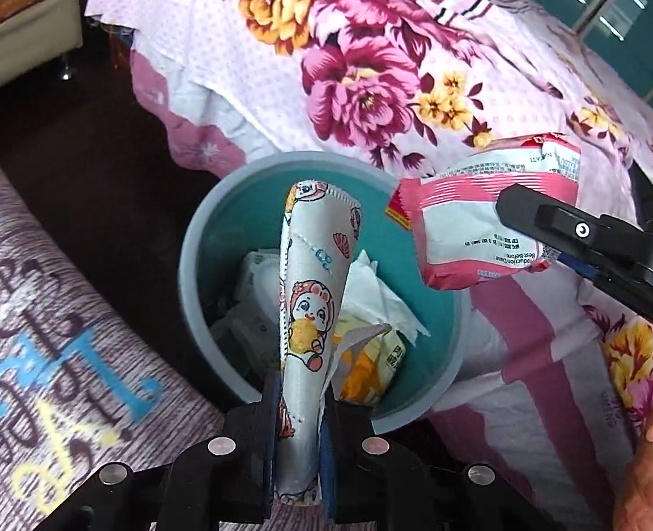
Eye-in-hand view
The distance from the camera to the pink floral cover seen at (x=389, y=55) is 25.2 cm.
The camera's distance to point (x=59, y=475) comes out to 9.8 cm.
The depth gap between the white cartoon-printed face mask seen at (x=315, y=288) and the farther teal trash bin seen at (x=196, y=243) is 12.4 cm.
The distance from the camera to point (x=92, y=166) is 72.5 cm.
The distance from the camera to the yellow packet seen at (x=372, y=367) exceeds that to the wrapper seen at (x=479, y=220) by 13.1 cm.
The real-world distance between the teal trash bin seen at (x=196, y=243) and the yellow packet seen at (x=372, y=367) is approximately 16.5 cm.
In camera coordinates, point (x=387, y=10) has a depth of 24.9 cm.
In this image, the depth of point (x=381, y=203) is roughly 33.1 cm.
